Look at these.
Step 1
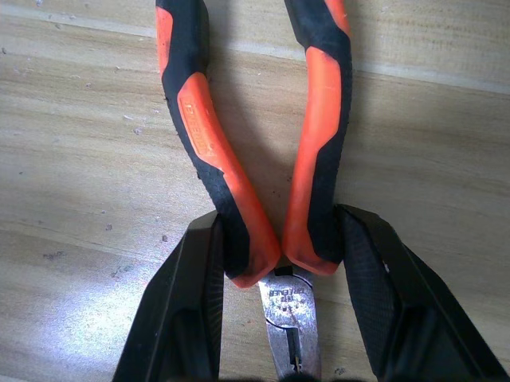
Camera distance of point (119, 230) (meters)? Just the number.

0.111

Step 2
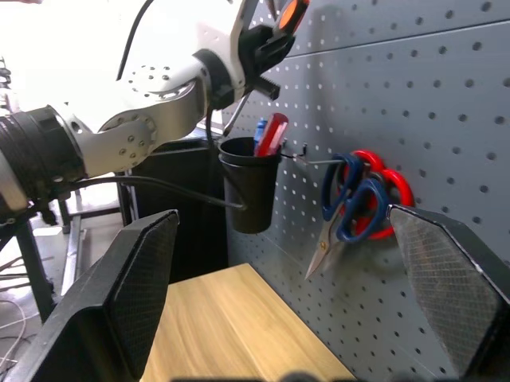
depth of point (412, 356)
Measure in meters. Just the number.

0.296

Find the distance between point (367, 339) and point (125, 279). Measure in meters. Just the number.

0.354

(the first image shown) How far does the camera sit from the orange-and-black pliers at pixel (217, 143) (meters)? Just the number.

0.089

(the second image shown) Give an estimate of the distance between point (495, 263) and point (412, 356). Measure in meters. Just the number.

0.287

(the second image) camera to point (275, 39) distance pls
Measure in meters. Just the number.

0.321

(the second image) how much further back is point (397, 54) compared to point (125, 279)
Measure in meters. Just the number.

0.203

